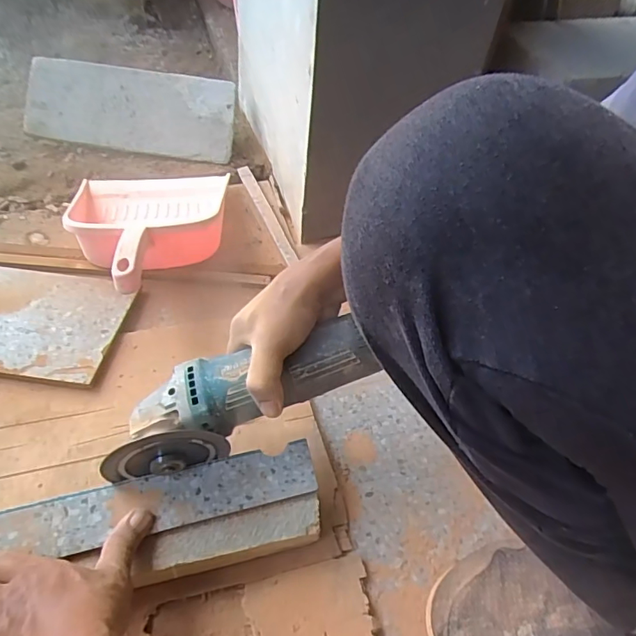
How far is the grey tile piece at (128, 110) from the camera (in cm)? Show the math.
Edge pixels: (26, 96), (234, 124)
True size ≈ 35.1 cm
Size in pixels = √((234 − 26)² + (124 − 96)²) = 210 px
Focal length ≈ 500 px
Distance from the camera = focal length × true size ÷ size in pixels = 500 × 35.1 ÷ 210 = 83.6 cm
